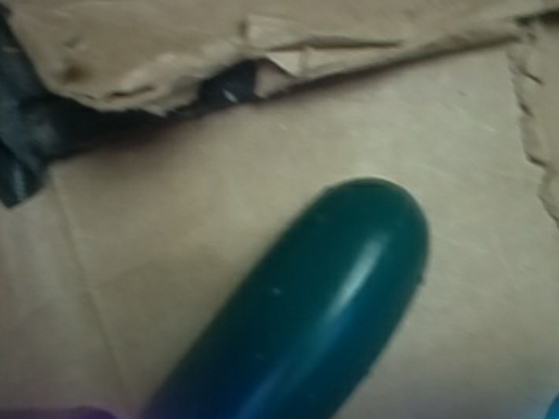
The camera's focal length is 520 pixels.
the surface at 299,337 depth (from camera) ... 3 inches
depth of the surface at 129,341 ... 4 inches
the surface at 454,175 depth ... 4 inches
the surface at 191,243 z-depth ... 4 inches
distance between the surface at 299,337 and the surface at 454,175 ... 2 inches
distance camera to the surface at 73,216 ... 4 inches
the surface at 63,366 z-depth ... 4 inches
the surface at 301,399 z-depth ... 3 inches
